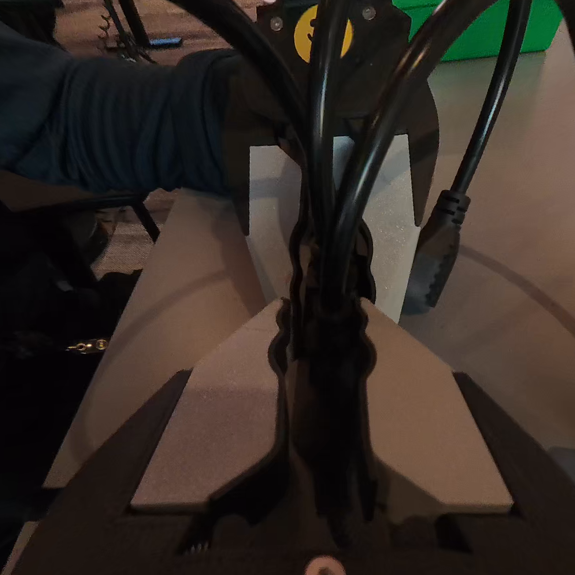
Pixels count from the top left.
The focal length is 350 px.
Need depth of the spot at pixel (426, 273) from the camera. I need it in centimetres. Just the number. 18.5
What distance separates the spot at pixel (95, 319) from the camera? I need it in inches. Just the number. 17.0
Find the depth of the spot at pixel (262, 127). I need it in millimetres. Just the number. 178
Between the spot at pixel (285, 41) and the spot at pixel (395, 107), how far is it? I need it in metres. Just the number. 0.104
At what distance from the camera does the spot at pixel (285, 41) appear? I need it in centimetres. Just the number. 17.4
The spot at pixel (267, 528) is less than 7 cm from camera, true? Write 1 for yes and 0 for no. 0
